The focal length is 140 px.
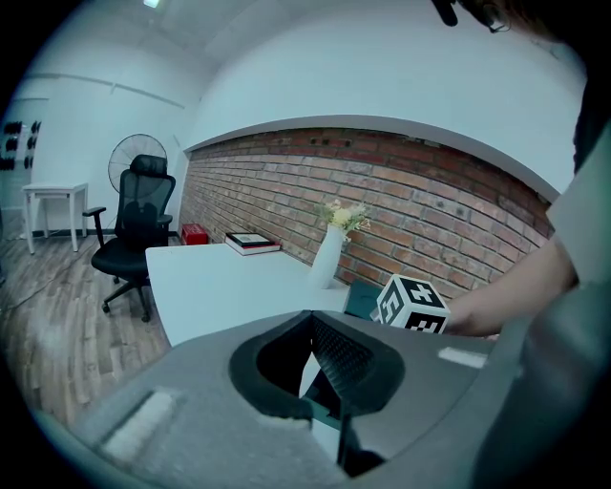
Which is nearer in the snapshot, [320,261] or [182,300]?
[182,300]

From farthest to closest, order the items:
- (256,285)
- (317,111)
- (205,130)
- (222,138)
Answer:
(205,130), (222,138), (317,111), (256,285)

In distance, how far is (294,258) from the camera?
0.754 m

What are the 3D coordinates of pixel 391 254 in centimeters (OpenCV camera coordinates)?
(33.8, 4.8, 52.9)

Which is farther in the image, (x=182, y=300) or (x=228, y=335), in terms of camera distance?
(x=182, y=300)

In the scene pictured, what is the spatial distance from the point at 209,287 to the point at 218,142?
1658mm

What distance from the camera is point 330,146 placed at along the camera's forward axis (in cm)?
63.8

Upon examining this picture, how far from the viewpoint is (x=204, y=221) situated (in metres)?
1.340

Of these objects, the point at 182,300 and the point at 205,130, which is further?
the point at 205,130

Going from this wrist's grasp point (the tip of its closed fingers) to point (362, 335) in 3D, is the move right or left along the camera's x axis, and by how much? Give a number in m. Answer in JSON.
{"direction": "right", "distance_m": 0.021}

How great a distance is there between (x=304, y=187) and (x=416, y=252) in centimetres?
59.8

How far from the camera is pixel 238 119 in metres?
0.806

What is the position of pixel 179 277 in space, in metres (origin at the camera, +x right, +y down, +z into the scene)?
(-0.360, 0.099, 0.323)

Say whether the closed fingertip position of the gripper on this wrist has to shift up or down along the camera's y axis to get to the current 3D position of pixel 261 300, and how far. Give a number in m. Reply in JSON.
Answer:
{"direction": "down", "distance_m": 0.108}

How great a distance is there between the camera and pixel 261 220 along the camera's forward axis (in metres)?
0.886

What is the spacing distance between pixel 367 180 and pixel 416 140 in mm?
286

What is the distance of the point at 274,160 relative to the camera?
2.697 ft

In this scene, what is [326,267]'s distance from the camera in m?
0.528

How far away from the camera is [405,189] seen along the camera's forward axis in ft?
1.615

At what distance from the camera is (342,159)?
0.614 meters

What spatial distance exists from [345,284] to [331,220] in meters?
0.314

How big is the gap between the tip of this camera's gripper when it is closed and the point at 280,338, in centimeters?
4.8

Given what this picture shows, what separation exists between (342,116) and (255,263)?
705 mm

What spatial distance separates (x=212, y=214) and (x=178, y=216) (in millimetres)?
1476

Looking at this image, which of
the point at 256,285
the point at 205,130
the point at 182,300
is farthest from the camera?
the point at 205,130

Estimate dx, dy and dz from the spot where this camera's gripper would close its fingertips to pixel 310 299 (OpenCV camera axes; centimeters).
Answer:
(0.3, 13.2, 34.1)

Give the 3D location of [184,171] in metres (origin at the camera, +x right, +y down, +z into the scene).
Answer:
(-1.999, -1.162, 1.788)
